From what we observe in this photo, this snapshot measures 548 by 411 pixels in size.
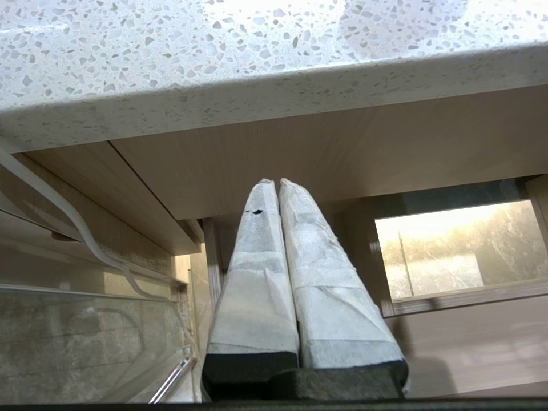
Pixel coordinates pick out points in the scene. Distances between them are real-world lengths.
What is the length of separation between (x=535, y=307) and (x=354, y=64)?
31.04 inches

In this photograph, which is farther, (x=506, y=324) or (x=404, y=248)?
(x=404, y=248)

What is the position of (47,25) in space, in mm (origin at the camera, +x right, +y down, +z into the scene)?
(-126, -100, 193)

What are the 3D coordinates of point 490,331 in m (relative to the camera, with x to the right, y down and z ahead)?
(0.412, 0.244, 0.739)

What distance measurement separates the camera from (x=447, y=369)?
710 millimetres

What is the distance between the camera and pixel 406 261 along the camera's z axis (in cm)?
99.2

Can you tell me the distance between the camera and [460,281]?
992 mm

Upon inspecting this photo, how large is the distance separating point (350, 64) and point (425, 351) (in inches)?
26.25

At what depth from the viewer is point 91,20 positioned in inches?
7.74

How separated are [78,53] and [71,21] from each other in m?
0.025

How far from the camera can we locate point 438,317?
72.9 centimetres

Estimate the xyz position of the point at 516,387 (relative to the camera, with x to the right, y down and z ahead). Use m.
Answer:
(0.450, 0.341, 0.722)

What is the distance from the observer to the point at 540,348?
2.450ft

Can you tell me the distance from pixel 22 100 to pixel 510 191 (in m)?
0.912

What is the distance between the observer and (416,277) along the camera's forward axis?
985 millimetres

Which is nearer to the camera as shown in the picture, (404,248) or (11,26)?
(11,26)

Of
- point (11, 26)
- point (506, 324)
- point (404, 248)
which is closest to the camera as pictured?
point (11, 26)

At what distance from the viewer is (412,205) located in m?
0.797

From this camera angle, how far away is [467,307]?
74.2 cm

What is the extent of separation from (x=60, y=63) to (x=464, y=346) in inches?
31.27

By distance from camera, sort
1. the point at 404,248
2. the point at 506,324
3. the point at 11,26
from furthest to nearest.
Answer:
1. the point at 404,248
2. the point at 506,324
3. the point at 11,26

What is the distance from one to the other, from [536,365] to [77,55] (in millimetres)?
901
